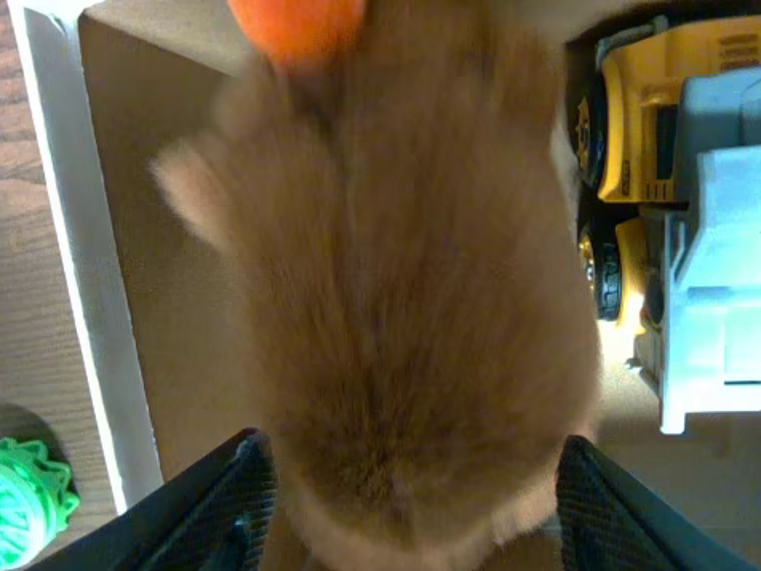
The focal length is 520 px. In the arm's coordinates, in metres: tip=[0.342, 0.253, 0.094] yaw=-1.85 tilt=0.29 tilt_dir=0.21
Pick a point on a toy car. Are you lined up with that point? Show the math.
Toy car: pixel (753, 224)
Spot straight below the gripper: (408, 476)
Offset right in the picture ≈ 0.066 m
Offset up in the picture ≈ 0.046 m
Picture right, in the arm's axes = (cos(yaw), sin(yaw)) = (cos(-1.85), sin(-1.85)) = (-0.276, -0.961)
Picture up, in the arm's axes = (-sin(yaw), cos(yaw)) = (0.961, -0.276)
Move = offset right · picture right + offset up · picture up = 0.066 · (-0.276, -0.961) + 0.046 · (0.961, -0.276) = (0.026, -0.076) m
Goal = tip + move = (0.342, 0.253) + (0.026, -0.076) = (0.368, 0.177) m
Length of the move = √(0.026² + (-0.076)²) = 0.080 m
Lined up (within 0.02 m)? 0.080 ≥ 0.02, so no
